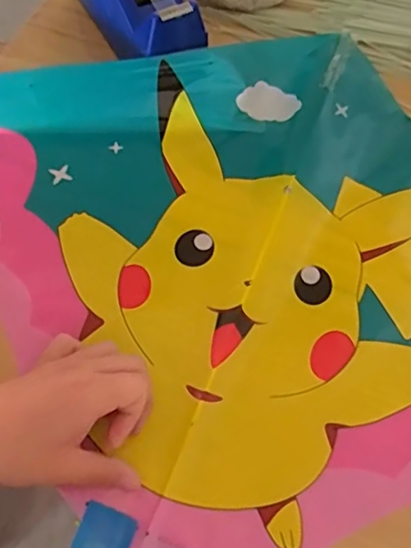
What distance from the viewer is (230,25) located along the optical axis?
2.143 ft

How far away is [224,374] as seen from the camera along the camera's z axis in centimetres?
46.7

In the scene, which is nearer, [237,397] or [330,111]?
[237,397]

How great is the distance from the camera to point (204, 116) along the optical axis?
568 mm

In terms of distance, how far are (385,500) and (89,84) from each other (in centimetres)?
43.9

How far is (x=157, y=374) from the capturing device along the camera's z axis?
0.467m

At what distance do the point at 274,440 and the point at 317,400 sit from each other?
4.8 centimetres

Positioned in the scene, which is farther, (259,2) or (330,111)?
(259,2)

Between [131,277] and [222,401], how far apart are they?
131 mm

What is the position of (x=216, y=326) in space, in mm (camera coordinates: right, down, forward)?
(9, 43, 485)

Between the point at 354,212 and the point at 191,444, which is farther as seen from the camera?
the point at 354,212

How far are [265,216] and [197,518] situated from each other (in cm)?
25.8

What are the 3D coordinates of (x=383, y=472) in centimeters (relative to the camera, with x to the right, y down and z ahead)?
(13.4, 15.0, 44.7)

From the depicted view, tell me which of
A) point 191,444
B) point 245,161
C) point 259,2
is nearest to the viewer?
point 191,444

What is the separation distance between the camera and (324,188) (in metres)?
0.559

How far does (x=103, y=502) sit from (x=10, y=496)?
1.687 feet

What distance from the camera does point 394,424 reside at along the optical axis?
46.2 cm

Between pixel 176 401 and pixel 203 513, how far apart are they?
82 millimetres

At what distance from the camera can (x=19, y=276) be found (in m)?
0.498

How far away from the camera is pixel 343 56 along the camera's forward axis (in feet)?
1.948

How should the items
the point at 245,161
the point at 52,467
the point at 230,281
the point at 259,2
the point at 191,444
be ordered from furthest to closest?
1. the point at 259,2
2. the point at 245,161
3. the point at 230,281
4. the point at 191,444
5. the point at 52,467

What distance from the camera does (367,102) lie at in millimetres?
585

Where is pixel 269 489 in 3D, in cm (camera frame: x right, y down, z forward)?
(4.7, 15.7, 43.4)
